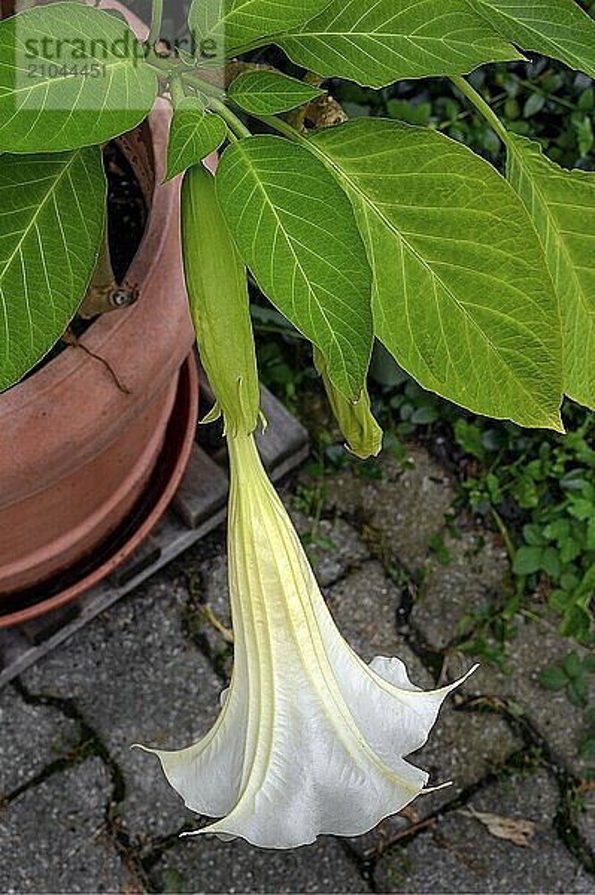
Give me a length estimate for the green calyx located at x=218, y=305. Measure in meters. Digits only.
0.11
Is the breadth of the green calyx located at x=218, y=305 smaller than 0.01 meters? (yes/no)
No.
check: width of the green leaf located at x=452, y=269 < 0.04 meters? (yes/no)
No.
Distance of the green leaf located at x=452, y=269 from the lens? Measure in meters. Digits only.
0.74
